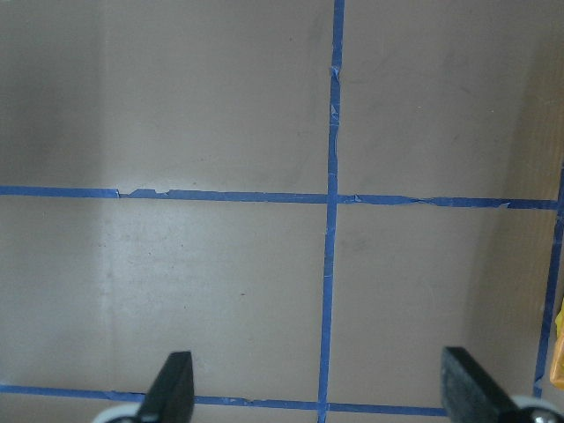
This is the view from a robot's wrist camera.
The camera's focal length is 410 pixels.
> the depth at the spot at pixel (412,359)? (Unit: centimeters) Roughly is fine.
45 cm, roughly.
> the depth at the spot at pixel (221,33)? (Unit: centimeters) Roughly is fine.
41 cm, roughly.
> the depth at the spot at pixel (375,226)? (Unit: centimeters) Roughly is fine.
43 cm, roughly.
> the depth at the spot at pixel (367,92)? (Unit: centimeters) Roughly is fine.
41 cm, roughly.
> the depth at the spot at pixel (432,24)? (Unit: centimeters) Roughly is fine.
40 cm, roughly.
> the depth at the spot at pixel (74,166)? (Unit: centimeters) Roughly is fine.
44 cm, roughly.
